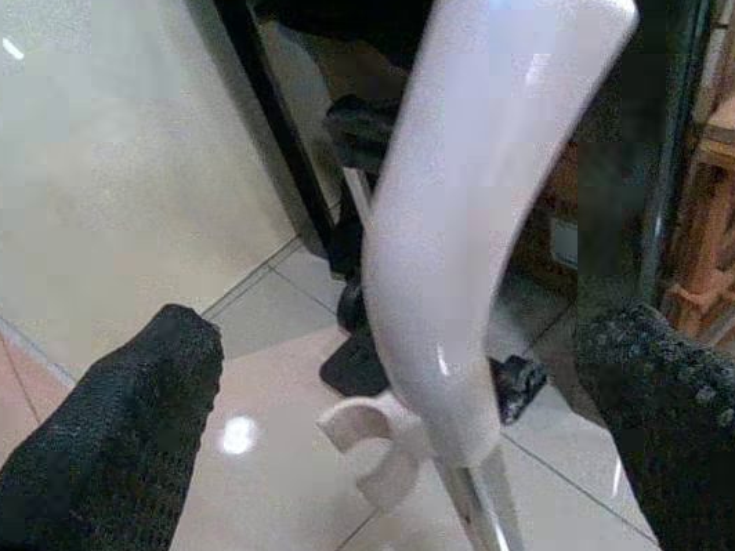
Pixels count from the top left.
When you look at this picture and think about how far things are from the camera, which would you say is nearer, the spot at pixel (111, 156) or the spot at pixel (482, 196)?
The spot at pixel (482, 196) is closest.
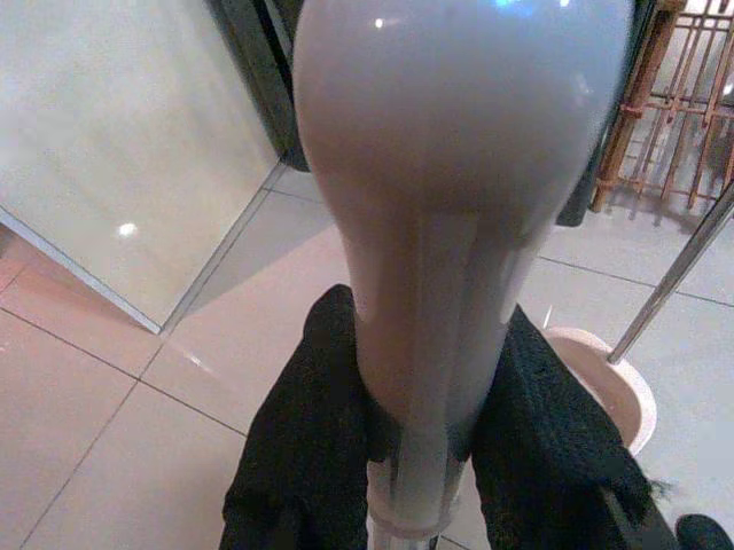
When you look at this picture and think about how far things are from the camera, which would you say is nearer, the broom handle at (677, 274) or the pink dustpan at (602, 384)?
The broom handle is closest.
